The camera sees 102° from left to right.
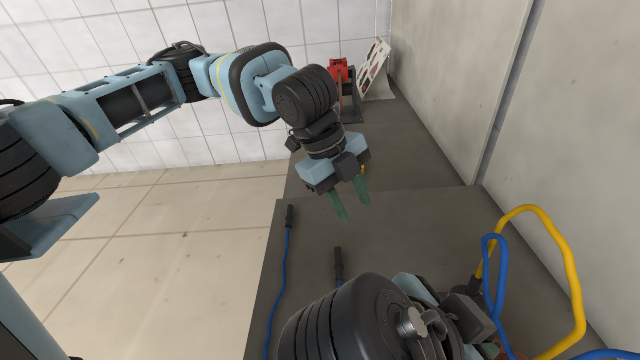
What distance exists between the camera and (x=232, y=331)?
4.223 ft

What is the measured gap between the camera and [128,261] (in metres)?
1.699

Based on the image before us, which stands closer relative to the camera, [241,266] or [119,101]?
[119,101]

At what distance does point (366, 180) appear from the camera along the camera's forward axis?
36.68 inches

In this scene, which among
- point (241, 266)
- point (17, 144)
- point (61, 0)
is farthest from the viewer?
point (61, 0)

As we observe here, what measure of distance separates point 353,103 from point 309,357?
4.148 feet

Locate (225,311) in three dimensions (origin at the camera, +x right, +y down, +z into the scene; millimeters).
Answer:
(-492, 684, 1371)

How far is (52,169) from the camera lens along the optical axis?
32.4 cm

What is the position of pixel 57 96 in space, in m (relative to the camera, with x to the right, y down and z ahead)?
(-0.344, -0.109, 0.345)

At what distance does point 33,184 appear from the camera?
0.970ft

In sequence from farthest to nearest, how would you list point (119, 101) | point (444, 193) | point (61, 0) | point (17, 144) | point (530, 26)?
point (61, 0), point (444, 193), point (530, 26), point (119, 101), point (17, 144)

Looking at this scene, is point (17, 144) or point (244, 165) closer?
point (17, 144)

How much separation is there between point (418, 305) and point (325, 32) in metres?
2.018

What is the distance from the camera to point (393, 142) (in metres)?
1.118

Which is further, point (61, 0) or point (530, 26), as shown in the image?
point (61, 0)

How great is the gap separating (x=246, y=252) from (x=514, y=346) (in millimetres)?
1464

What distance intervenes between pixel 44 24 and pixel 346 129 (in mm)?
2292

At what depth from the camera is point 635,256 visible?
0.378 m

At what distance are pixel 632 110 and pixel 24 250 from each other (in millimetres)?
777

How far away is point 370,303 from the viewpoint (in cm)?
13.8

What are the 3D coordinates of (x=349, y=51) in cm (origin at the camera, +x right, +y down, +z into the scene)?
(21.6, -94.1, 193.0)

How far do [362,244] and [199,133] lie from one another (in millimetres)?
2149

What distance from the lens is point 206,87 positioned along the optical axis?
48.5cm
